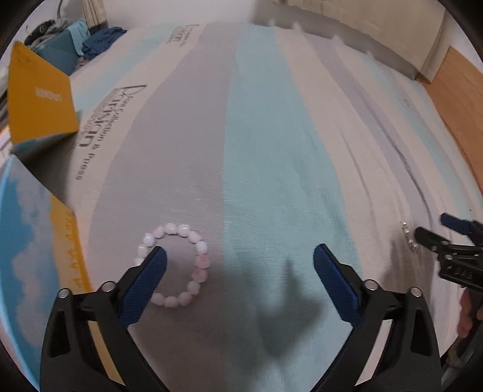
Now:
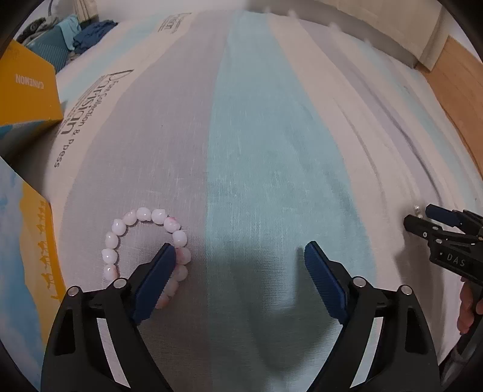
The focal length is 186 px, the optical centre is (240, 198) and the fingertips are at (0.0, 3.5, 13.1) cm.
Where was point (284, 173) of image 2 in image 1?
[288, 196]
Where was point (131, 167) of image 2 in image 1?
[156, 186]
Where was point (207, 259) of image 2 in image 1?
[224, 265]
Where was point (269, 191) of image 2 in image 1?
[275, 212]
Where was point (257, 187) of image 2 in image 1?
[266, 208]
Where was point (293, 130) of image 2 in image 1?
[296, 155]
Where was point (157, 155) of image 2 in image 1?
[179, 176]
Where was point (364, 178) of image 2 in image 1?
[357, 199]
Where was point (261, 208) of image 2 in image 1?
[269, 226]
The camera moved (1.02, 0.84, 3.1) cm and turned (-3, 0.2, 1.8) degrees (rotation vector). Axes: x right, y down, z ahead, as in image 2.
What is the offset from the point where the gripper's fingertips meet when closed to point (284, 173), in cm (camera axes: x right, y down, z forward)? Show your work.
Same point in image 1: (288, 196)
Lens distortion: small
Corrected for the turn = (288, 196) rotated by (3, -0.2, -1.8) degrees = (287, 185)
Parallax in y = 185 - 173 = 12 px
Pixels from centre = 185 - 198 = -13 px
Depth = (focal length × move down - pixels from centre × move ahead) / parallax = (186 × 0.84 - (-13) × 3.1) / 12 = (156.24 - (-40.3)) / 12 = 196.54 / 12 = 16.4 cm
Right of the camera ≈ 4.0 cm
Down from the camera ≈ -2.3 cm
From the fingertips = (right, down, depth) - fingertips = (4.0, -2.3, 16.4) - (0.0, 3.5, 13.1) = (4.0, -5.8, 3.3) cm
Between the fingers? no
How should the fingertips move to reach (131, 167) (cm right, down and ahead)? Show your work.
Same point in image 1: (156, 186)
Lens distortion: too large to triangulate
Estimated depth ≈ 14.7 cm
Right of the camera ≈ -9.9 cm
Down from the camera ≈ -2.8 cm
From the fingertips = (right, down, depth) - fingertips = (-9.9, -2.8, 14.7) - (0.0, 3.5, 13.1) = (-9.9, -6.3, 1.6) cm
Between the fingers? no
